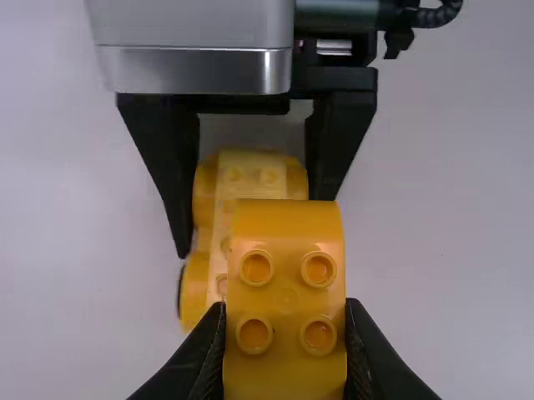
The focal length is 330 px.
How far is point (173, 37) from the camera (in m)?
0.08
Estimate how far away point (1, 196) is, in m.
0.19
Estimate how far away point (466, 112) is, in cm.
20.6
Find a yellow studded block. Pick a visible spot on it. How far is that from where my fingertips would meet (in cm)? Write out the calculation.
Where the fingertips would meet: at (275, 321), depth ~ 9.5 cm
Yellow studded block: at (284, 353), depth ~ 8.1 cm
Ahead = object depth - fingertip depth = 8.1 - 9.5 = -1.4 cm
Right of the fingertips ~ 0.2 cm
Down from the fingertips ~ 0.3 cm
Total distance = sqrt(ahead**2 + right**2 + down**2) = sqrt((-1.4)**2 + 0.2**2 + 0.3**2) = 1.4 cm
